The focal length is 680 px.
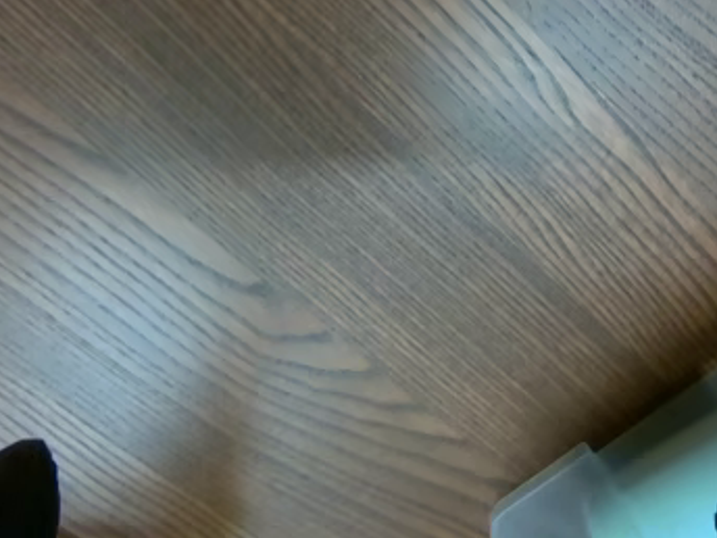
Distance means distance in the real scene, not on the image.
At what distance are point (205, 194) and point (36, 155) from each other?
0.072m

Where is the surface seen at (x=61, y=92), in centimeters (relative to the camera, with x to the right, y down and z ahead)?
(-12.3, -7.3, 28.3)

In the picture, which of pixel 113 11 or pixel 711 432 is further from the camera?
pixel 711 432

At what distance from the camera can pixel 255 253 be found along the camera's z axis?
31.1 centimetres

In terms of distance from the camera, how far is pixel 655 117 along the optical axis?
284 mm

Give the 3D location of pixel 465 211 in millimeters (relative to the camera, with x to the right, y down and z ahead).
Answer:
(48, -26, 302)

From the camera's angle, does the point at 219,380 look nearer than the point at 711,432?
No

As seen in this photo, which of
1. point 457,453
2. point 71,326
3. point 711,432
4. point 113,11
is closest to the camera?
point 113,11

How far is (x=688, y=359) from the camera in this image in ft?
1.089

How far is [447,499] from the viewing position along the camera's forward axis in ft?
1.204

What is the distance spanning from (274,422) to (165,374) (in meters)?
0.058

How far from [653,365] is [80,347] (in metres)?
0.280

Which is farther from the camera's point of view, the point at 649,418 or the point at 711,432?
the point at 649,418

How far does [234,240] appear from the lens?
308 millimetres

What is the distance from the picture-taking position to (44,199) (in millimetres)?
301

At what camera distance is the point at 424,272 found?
12.35 inches

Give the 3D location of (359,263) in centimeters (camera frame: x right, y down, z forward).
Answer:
(0.1, -0.3, 31.3)

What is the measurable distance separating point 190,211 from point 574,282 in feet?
0.588

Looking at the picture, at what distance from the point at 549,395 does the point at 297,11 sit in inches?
8.59

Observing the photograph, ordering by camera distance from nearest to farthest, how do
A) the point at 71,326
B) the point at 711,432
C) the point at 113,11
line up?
1. the point at 113,11
2. the point at 711,432
3. the point at 71,326

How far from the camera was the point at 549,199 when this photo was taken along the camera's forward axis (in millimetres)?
299

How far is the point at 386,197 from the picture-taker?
30.0 centimetres

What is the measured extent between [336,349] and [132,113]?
14.1cm
